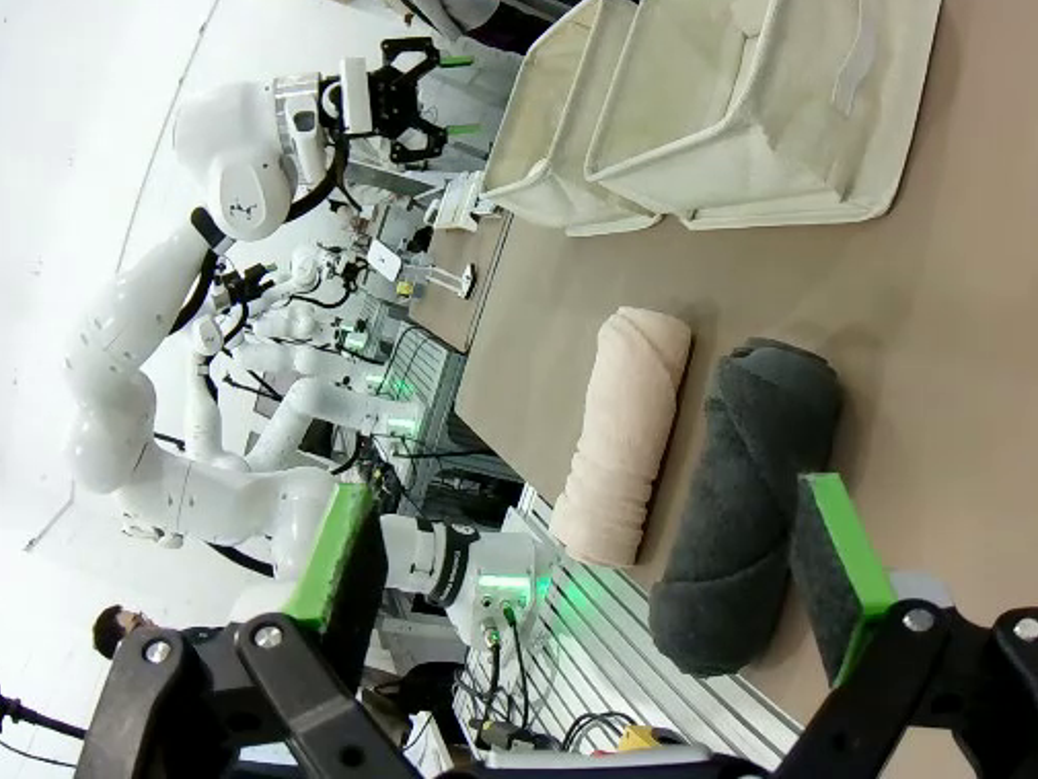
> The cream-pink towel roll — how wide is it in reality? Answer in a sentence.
The real width of the cream-pink towel roll is roughly 0.071 meters.
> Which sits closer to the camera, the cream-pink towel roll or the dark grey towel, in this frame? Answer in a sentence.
Looking at the cream-pink towel roll and the dark grey towel, what sits nearer the lens is the dark grey towel.
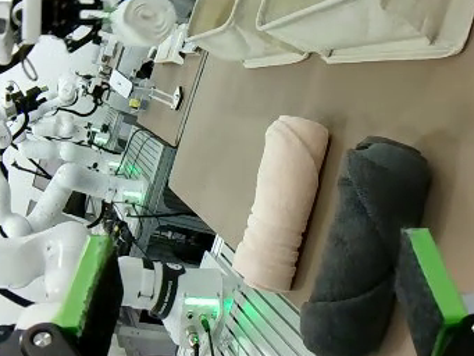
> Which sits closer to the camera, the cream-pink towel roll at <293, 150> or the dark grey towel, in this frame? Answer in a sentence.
Looking at the cream-pink towel roll at <293, 150> and the dark grey towel, what sits nearer the lens is the dark grey towel.
